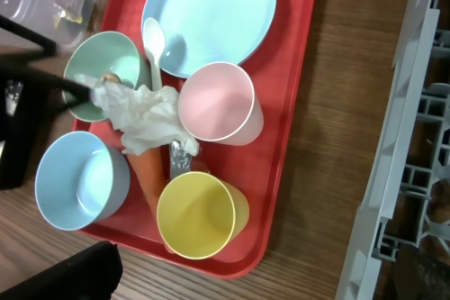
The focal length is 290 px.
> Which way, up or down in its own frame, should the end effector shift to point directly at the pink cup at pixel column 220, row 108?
Down
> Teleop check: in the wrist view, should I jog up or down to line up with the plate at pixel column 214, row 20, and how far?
6.7 cm up
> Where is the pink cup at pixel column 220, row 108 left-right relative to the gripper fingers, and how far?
4.0 cm left
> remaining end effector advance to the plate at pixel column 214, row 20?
Roughly 34.7 cm
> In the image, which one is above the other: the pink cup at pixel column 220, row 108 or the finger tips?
The pink cup at pixel column 220, row 108
